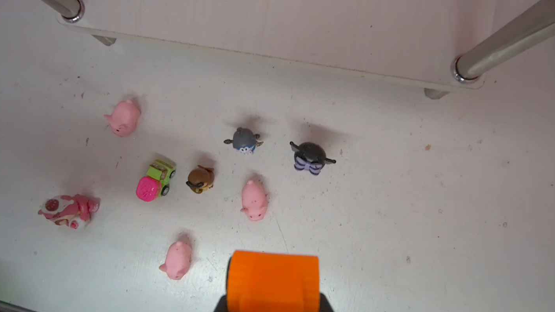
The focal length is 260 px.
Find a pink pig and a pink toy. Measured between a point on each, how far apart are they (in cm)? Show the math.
Pink pig: at (253, 194), depth ≈ 33.5 cm
Pink toy: at (123, 119), depth ≈ 36.0 cm
Offset in the image plane ≈ 20.2 cm
Depth offset = 36.0 − 33.5 = 2.5 cm
Total distance = √(offset in the image plane² + depth offset²) = √(20.2² + 2.5²) = 20.4 cm
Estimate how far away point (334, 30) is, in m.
0.300
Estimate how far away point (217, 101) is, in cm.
37.3
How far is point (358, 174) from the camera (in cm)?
35.1
